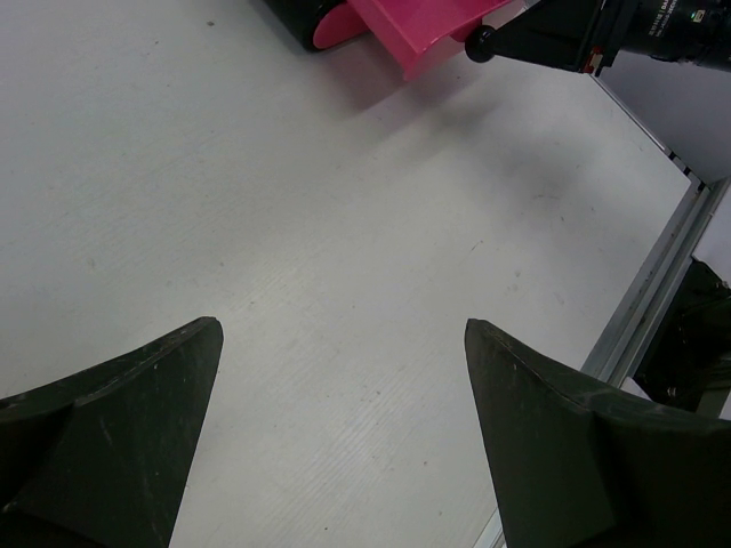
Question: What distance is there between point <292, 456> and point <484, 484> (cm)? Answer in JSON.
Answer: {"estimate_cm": 16.0}

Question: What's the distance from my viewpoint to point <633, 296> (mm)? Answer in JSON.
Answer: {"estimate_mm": 485}

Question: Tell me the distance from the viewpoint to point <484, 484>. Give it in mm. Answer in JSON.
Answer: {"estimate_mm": 361}

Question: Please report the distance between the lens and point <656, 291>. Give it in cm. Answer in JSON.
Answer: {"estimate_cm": 49.8}

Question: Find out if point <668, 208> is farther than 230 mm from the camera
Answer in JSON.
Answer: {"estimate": true}

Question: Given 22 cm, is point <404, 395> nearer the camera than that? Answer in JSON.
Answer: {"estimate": false}

